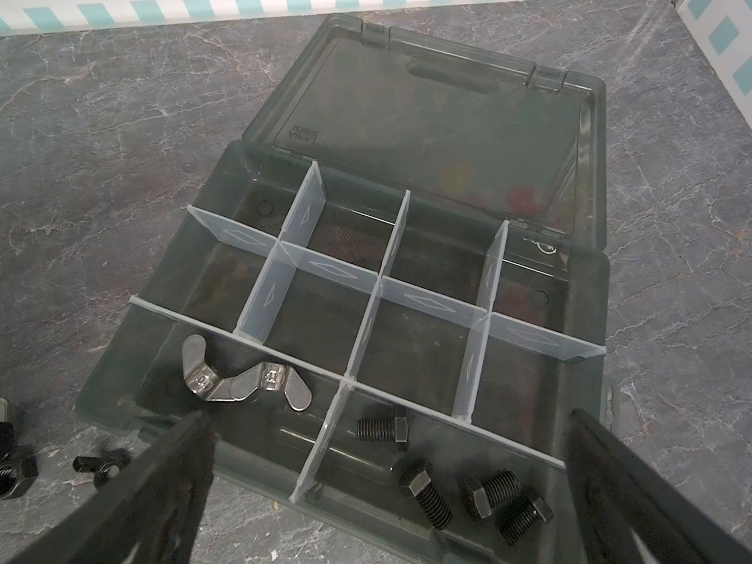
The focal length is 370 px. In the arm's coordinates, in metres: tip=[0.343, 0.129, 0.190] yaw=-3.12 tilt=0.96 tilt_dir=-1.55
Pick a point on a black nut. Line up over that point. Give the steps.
Black nut: pixel (10, 478)
Going straight down, the gripper lands at: (391, 443)
Gap right in the picture ≈ -0.247 m
Gap up in the picture ≈ -0.021 m
Picture right, in the arm's axes = (cos(yaw), sin(yaw)) = (cos(-3.12), sin(-3.12)) = (-1.000, -0.022)
Picture up, in the arm's axes = (-sin(yaw), cos(yaw)) = (0.022, -1.000)
Move = gap right × picture right + gap up × picture up = -0.247 × (-1.000, -0.022) + (-0.021) × (0.022, -1.000) = (0.247, 0.026) m
New position = tip + move = (0.343, 0.129) + (0.247, 0.026) = (0.590, 0.155) m
Distance to move = √(0.247² + 0.026²) = 0.248 m
Lined up already (within 0.02 m)? 0.248 ≥ 0.02, so no
